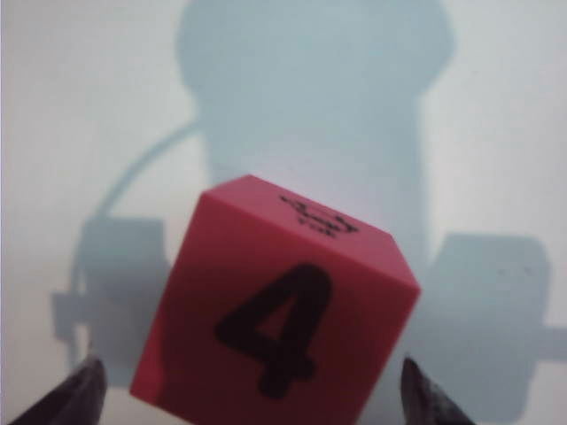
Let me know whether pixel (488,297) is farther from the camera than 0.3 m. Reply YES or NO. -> NO
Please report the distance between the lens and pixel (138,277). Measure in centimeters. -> Roughly 14.5 cm
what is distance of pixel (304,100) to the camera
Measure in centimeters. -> Roughly 12.8 cm
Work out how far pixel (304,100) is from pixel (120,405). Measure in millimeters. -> Roughly 132 mm
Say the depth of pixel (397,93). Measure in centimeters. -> Roughly 12.5 cm
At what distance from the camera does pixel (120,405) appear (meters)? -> Roughly 0.154 m
